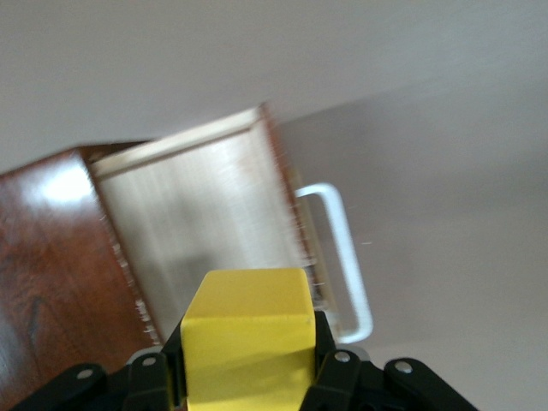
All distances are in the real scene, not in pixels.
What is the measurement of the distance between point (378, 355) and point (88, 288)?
0.408 metres

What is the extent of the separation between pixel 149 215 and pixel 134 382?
0.865 ft

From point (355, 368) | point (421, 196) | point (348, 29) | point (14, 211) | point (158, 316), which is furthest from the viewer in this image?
point (421, 196)

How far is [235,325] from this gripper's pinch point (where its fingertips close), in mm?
46

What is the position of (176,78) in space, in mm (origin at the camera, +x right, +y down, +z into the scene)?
(-133, -172, 442)

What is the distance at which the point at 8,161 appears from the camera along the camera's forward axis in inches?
20.06

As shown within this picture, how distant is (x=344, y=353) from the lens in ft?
0.381

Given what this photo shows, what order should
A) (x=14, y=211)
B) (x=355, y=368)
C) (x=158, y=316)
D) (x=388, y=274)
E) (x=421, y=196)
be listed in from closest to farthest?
(x=355, y=368), (x=14, y=211), (x=158, y=316), (x=421, y=196), (x=388, y=274)

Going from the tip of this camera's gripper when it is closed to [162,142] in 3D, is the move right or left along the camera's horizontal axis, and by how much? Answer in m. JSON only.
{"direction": "left", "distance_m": 0.088}

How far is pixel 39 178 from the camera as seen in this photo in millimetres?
277

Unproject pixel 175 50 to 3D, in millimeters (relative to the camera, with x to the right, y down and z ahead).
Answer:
(-133, -207, 434)

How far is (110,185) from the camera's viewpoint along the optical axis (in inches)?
12.84

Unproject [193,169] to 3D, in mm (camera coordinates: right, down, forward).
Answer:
(-83, -37, 333)

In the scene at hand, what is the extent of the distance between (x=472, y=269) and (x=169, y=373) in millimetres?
448

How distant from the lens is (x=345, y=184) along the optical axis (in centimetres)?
44.2

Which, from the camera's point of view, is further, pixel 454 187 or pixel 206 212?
pixel 454 187

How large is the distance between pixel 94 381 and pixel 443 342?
49.7cm

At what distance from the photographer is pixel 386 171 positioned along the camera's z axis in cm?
43.0

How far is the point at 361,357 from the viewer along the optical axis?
0.123m

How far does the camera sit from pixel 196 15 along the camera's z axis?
420 millimetres

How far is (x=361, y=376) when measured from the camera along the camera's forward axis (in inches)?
4.31

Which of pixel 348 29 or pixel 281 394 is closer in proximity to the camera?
pixel 281 394

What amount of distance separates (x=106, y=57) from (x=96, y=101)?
62 millimetres

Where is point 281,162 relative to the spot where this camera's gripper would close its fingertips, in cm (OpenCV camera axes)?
(1.5, -9.5, 10.3)

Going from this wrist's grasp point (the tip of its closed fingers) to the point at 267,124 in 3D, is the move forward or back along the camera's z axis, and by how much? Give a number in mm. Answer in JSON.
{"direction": "forward", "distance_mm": 100}

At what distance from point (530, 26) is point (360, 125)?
0.210 m

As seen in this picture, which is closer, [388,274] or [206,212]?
[206,212]
